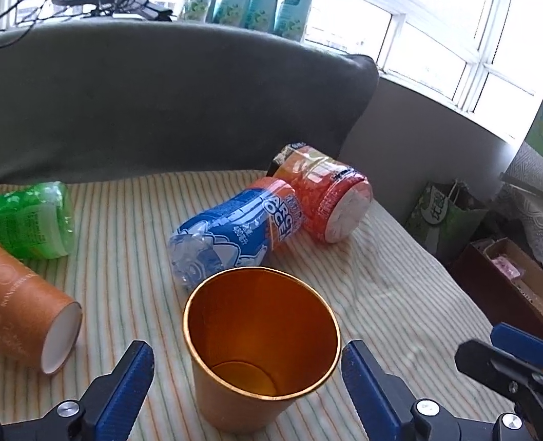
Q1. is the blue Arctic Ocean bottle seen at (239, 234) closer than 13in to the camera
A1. Yes

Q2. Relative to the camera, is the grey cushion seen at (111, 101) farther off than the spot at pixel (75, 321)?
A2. Yes

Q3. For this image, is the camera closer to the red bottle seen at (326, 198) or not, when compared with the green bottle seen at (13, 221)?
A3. No

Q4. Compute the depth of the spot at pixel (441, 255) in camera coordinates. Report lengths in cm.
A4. Somewhere near 70.4cm.

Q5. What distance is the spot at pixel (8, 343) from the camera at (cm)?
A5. Roughly 12.3cm.

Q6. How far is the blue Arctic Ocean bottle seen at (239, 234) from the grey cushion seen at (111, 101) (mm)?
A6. 270mm

